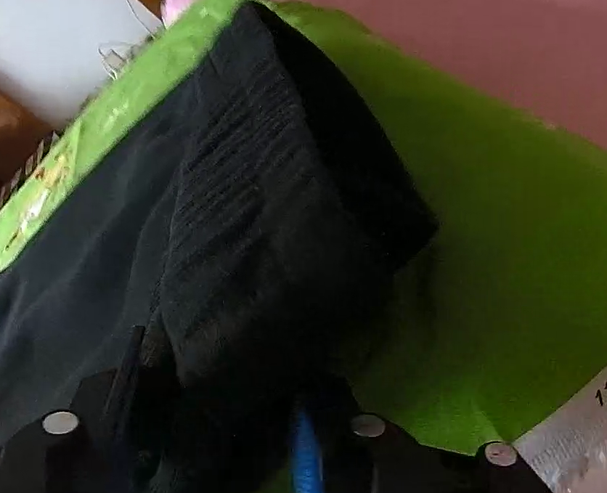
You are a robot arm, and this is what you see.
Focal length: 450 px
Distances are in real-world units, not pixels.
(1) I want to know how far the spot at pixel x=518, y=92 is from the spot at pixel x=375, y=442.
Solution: Close to 25.8 cm.
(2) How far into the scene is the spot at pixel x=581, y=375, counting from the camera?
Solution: Its depth is about 8.3 cm.
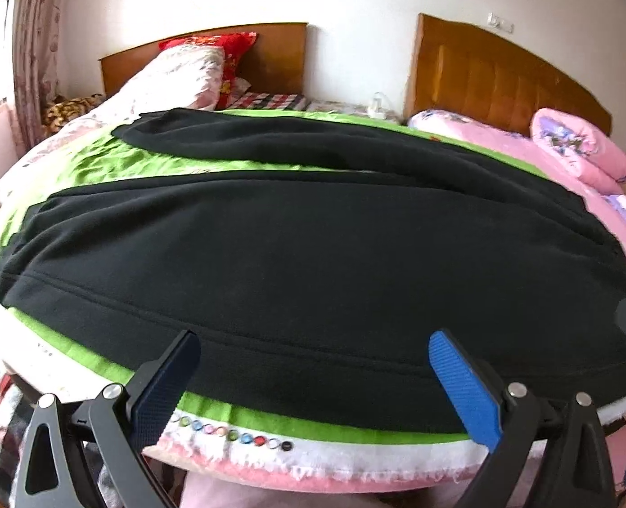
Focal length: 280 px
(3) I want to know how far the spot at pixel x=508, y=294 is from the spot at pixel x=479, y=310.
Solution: Close to 3.9 cm.
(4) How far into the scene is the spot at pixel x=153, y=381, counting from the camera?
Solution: Its depth is about 7.1 cm.
